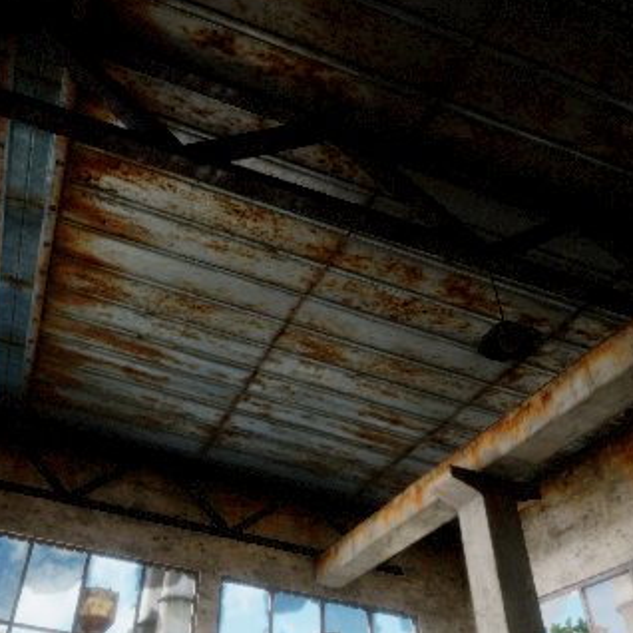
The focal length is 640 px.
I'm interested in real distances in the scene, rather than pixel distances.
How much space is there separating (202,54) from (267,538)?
808 cm

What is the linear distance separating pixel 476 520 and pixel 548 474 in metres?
4.07

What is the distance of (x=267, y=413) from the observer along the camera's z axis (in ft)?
33.6

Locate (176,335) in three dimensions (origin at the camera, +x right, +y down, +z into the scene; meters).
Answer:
(-2.01, 0.29, 8.83)

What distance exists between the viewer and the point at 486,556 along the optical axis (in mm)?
7407

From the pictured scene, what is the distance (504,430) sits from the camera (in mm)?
7823

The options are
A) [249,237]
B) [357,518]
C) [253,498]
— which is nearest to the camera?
[249,237]

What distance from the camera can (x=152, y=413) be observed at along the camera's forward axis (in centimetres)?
1028

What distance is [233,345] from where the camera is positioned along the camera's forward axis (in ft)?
29.5

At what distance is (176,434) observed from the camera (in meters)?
10.8

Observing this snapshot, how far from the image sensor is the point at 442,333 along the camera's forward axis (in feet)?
29.0

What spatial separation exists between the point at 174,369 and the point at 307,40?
515 centimetres

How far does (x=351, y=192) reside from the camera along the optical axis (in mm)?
7158

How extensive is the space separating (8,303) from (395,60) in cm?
577

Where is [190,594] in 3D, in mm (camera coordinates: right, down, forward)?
(-8908, 19698, 42688)

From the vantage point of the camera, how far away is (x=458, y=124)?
6.63 meters

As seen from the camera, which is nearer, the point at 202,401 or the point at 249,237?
the point at 249,237

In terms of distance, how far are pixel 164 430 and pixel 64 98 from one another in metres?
6.11

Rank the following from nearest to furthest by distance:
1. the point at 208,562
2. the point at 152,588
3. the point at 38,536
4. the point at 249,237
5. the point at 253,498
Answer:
the point at 249,237, the point at 38,536, the point at 208,562, the point at 253,498, the point at 152,588

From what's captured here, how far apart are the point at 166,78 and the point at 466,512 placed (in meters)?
5.92

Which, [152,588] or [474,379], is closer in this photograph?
[474,379]

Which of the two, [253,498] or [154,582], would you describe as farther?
[154,582]

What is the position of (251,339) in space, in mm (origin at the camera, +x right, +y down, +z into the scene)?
(-941, 348, 8905)
